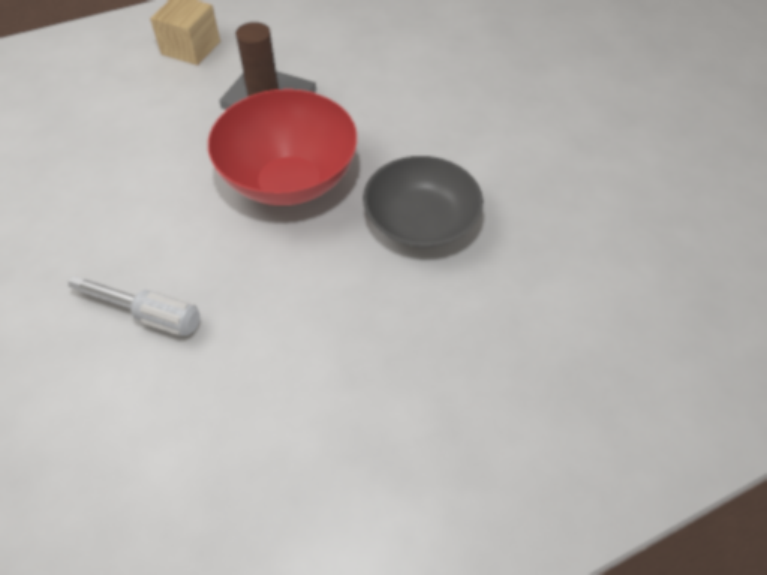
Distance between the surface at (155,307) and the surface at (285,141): 18.6 centimeters
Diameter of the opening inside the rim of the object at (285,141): 11.0 centimeters
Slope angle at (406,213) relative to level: 0 deg
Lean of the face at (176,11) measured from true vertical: 90 deg
